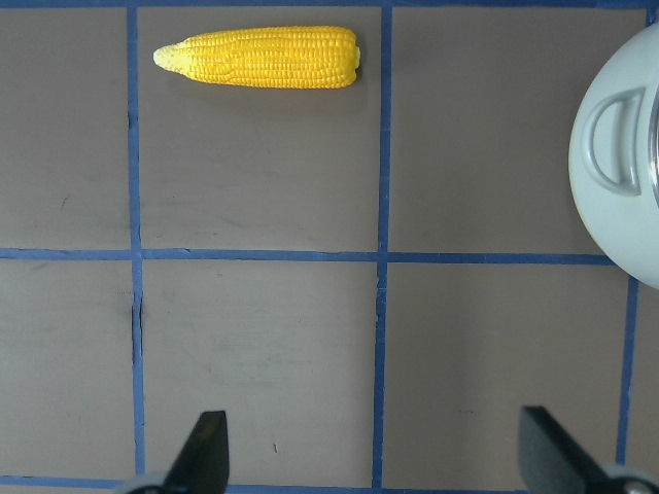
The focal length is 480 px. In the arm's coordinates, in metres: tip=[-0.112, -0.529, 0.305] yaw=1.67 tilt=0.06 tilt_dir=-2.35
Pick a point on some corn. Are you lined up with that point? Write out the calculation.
Corn: at (301, 57)
Going straight down, the gripper lands at: (356, 288)
Offset right in the picture ≈ -0.046 m
Offset up in the picture ≈ 0.204 m
Picture right, in the arm's axes = (cos(yaw), sin(yaw)) = (cos(1.67), sin(1.67)) = (-0.099, 0.995)
Picture up, in the arm's axes = (-sin(yaw), cos(yaw)) = (-0.995, -0.099)
Move = offset right × picture right + offset up × picture up = -0.046 × (-0.099, 0.995) + 0.204 × (-0.995, -0.099) = (-0.198, -0.066) m
Target = tip + move = (-0.112, -0.529) + (-0.198, -0.066) = (-0.310, -0.595) m
Distance to move = √((-0.198)² + (-0.066)²) = 0.209 m
Lined up (within 0.02 m)? 0.209 ≥ 0.02, so no
